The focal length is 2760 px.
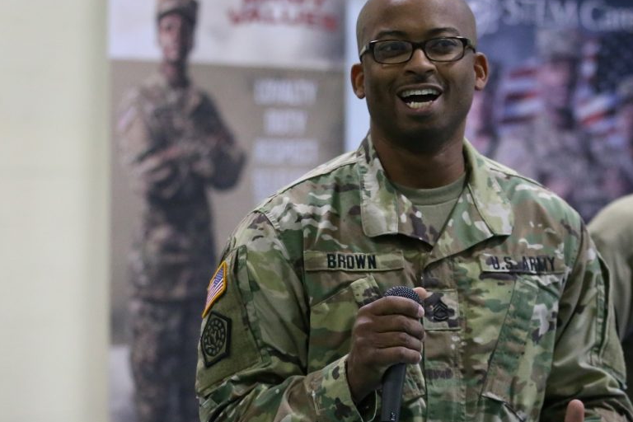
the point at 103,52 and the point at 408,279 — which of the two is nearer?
the point at 408,279

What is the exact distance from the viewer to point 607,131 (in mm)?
8102

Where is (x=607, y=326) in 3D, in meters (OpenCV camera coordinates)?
(0.36, 0.15, 3.46)

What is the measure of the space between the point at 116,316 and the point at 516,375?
5.02 m

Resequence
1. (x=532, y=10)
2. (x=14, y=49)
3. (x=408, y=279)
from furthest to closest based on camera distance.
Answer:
(x=14, y=49) > (x=532, y=10) > (x=408, y=279)

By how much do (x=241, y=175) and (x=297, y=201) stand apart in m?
5.19

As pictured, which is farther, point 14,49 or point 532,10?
point 14,49

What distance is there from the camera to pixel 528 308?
10.7ft

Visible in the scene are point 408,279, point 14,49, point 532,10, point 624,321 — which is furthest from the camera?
point 14,49

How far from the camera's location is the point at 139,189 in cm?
809

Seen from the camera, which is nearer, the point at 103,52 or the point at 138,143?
the point at 138,143

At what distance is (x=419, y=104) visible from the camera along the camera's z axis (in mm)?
3104

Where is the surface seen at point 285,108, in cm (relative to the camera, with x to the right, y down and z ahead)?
(-10, -32, 853)

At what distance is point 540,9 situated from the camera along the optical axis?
790 cm

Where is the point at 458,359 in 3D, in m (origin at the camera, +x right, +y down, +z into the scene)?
(0.16, 0.17, 3.19)

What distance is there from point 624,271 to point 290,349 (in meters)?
1.64

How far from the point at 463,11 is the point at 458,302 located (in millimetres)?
337

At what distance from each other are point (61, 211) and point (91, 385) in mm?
845

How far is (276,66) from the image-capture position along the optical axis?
27.8ft

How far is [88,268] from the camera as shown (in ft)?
39.0

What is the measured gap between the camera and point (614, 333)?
348cm

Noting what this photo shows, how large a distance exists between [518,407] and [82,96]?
8544 millimetres

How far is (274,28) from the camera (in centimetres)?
843
